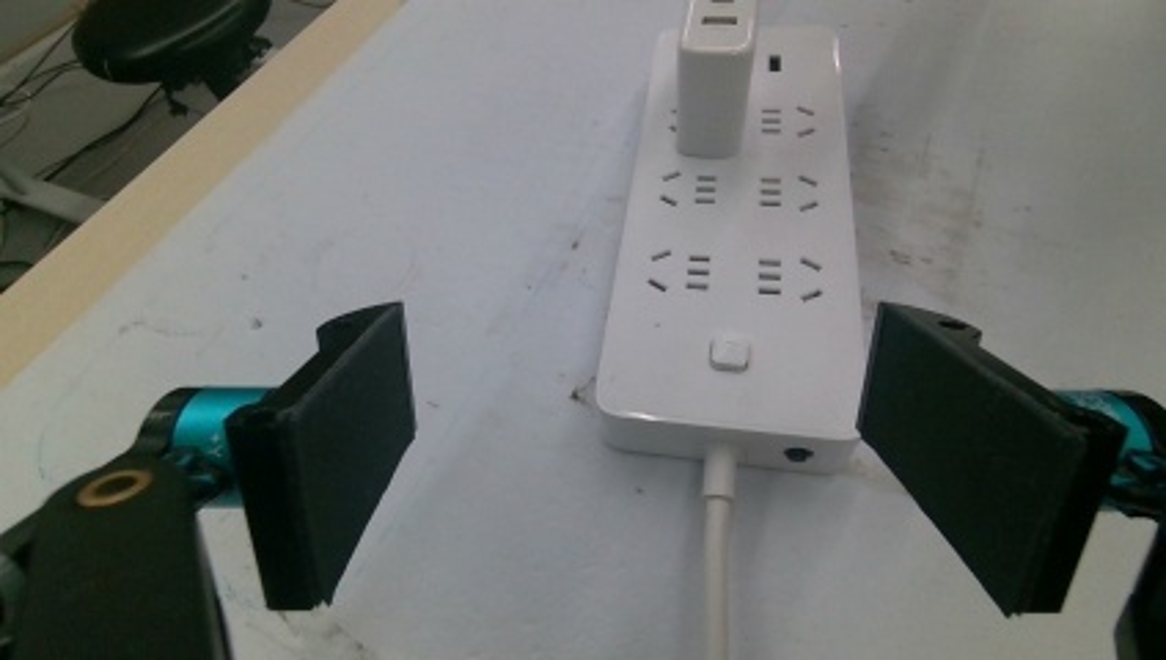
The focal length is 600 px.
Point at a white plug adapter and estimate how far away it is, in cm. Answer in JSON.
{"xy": [735, 356], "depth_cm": 19.6}
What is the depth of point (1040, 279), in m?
0.233
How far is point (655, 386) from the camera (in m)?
0.196
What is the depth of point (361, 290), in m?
0.275
